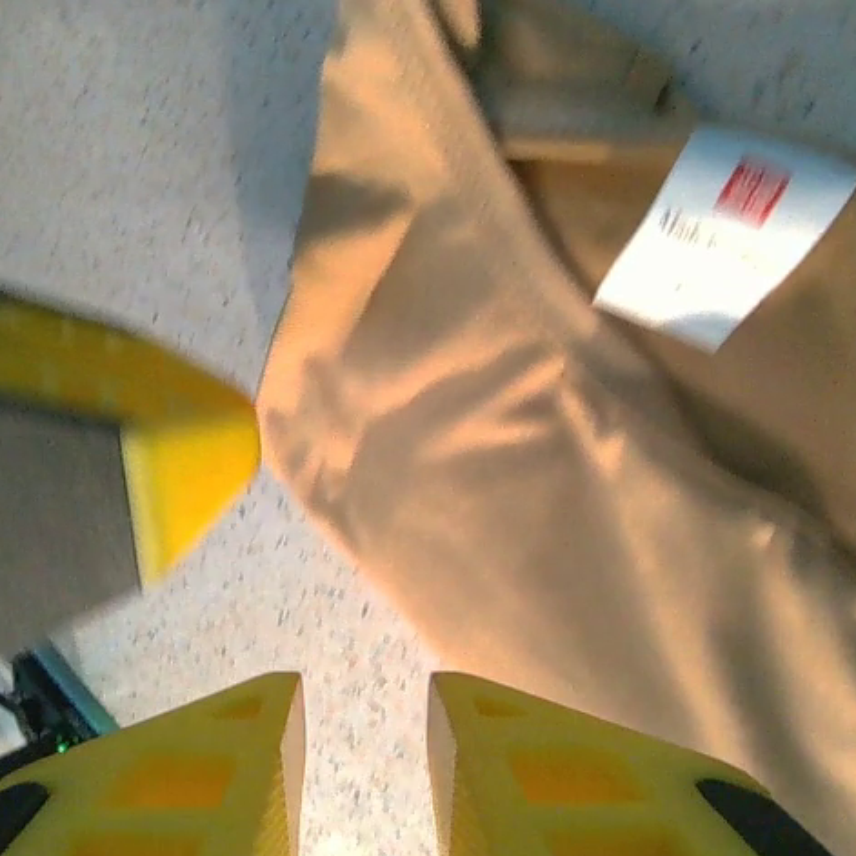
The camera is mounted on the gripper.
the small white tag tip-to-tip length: 3.5 centimetres
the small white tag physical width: 2.5 centimetres
